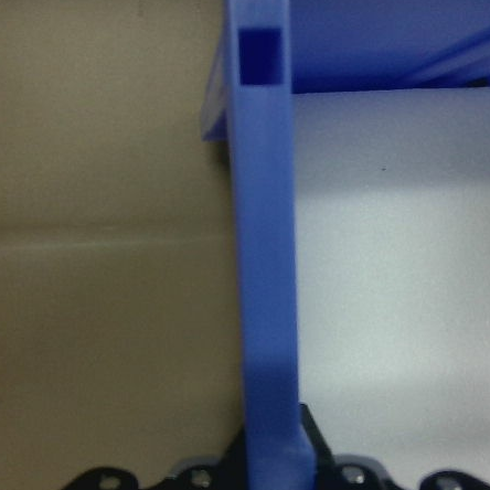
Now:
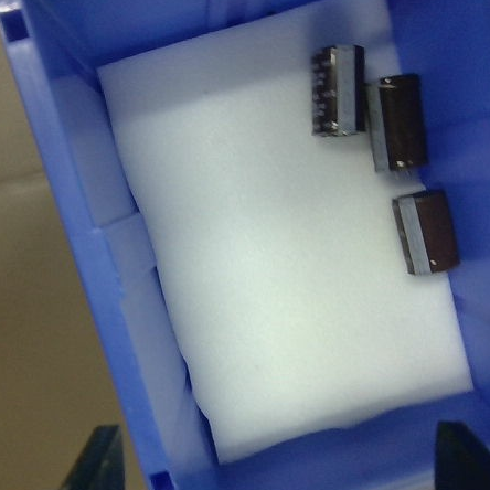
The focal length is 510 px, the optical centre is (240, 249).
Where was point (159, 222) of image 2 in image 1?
hidden
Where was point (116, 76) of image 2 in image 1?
hidden
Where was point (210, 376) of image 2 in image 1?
out of view
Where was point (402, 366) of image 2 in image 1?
out of view
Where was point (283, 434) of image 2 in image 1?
out of view
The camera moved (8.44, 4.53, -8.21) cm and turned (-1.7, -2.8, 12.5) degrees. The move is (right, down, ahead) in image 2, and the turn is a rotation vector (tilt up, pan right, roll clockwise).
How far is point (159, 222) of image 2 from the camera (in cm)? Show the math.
Match in image 1: hidden, so can't triangulate
Depth by eye ~ 31.3 cm
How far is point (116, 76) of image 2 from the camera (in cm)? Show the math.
Match in image 1: hidden, so can't triangulate
Depth by eye ~ 30.1 cm
